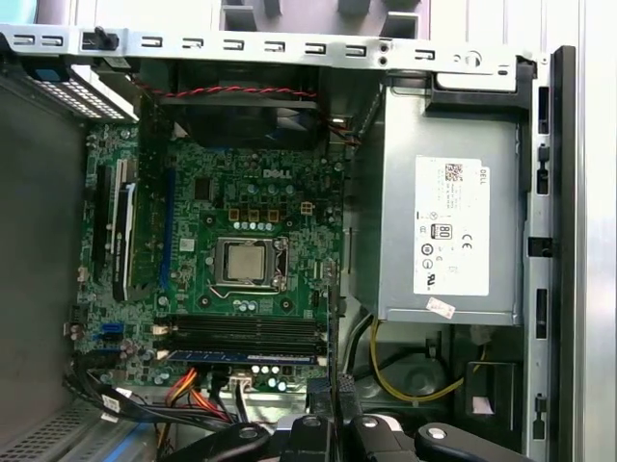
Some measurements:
the surface at [238, 265] camera depth: 34.9 centimetres.
range to the surface at [197, 93]: 21.5 centimetres.
extra camera distance the surface at [281, 171] compared to the surface at [571, 191]: 15.8 centimetres.
depth reading for the surface at [388, 115]: 21.8 centimetres.
